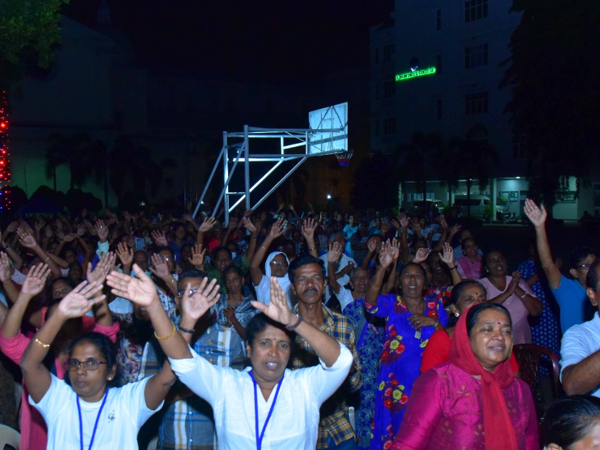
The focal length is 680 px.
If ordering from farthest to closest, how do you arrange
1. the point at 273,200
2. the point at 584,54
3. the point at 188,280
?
the point at 273,200
the point at 584,54
the point at 188,280

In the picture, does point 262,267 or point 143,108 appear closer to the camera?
point 262,267

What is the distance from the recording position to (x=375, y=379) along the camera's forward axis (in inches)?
174

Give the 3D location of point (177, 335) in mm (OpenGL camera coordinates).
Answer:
(-490, -439, -2668)

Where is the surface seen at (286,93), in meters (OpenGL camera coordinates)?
(-1.20, 11.13, -57.50)

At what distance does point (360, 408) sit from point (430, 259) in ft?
11.3

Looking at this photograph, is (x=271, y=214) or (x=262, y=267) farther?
(x=271, y=214)

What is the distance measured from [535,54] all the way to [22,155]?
30.8 meters

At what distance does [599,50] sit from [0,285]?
611 inches

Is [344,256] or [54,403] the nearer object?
[54,403]

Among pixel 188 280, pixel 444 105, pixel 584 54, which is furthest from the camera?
pixel 444 105

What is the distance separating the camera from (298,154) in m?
19.0

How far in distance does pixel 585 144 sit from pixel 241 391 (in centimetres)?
1765

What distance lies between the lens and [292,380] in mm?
2887

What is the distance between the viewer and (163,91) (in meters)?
51.4

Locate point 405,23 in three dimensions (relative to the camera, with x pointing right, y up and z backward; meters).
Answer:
(6.49, 12.56, -43.20)

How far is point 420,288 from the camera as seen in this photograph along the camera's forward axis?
14.9 ft

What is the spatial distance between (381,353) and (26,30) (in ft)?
31.0

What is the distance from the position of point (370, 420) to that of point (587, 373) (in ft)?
6.18

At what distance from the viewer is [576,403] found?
2.25 m

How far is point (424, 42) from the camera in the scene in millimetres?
42215

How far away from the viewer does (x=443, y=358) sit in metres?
3.31

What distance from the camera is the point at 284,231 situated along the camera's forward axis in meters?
9.86
